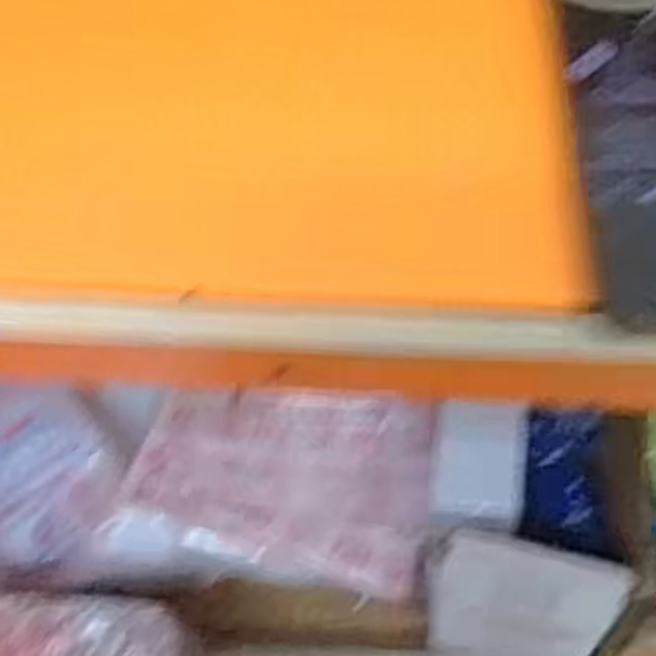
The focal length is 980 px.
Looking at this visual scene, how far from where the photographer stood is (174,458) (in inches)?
36.26

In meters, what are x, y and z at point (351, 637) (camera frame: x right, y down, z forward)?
(0.020, 0.269, 0.881)

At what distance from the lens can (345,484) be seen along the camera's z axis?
933 mm

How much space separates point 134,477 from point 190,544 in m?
0.08

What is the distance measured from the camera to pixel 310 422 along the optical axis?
94.7cm

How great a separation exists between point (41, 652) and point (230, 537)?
22.5 centimetres

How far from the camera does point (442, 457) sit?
0.75 meters

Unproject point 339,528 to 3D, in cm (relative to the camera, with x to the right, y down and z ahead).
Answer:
(1.0, 18.2, 91.8)

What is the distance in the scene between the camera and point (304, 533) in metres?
0.92

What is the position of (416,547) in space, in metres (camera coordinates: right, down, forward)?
(0.075, 0.187, 0.861)

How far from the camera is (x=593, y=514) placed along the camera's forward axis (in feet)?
2.51

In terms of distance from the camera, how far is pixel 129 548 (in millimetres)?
898

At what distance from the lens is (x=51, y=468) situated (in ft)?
2.92

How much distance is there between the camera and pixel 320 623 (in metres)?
0.89
